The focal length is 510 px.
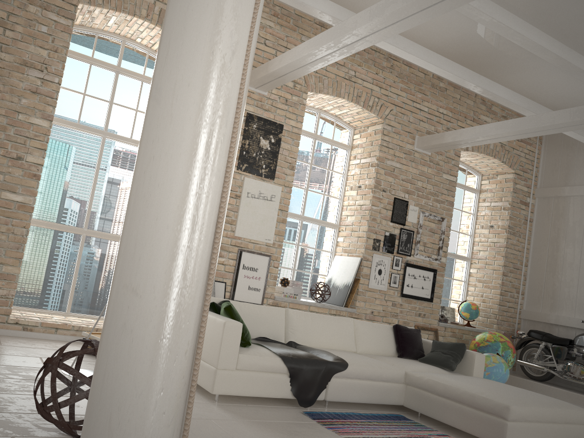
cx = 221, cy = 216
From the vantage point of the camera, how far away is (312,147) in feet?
26.2

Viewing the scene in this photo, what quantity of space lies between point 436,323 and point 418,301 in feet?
1.83

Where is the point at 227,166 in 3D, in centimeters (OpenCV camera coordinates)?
(1, -12, 118)

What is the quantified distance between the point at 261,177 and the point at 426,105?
3338mm

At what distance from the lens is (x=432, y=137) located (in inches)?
306

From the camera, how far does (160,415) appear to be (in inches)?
42.9

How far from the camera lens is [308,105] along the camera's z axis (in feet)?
25.8

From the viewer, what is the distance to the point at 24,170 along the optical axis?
5453 mm

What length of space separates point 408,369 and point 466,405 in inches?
28.6

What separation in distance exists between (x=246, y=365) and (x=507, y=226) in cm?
696

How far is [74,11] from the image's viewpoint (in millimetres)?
5712

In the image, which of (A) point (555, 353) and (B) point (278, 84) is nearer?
(B) point (278, 84)

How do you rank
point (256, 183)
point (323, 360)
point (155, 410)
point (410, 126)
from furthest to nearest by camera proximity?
point (410, 126) > point (256, 183) > point (323, 360) > point (155, 410)

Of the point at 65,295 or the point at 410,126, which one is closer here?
the point at 65,295

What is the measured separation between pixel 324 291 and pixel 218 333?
132 inches

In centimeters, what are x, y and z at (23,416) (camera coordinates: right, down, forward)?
(-119, 120, 305)

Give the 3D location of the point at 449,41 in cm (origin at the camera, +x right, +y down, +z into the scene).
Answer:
(320, -246, 715)

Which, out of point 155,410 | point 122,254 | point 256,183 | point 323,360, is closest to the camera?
point 155,410

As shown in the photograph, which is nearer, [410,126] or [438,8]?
[438,8]

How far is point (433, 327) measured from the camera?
26.8ft

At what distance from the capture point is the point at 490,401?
166 inches

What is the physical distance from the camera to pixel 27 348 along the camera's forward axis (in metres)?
4.89

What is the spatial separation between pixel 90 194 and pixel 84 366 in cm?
251
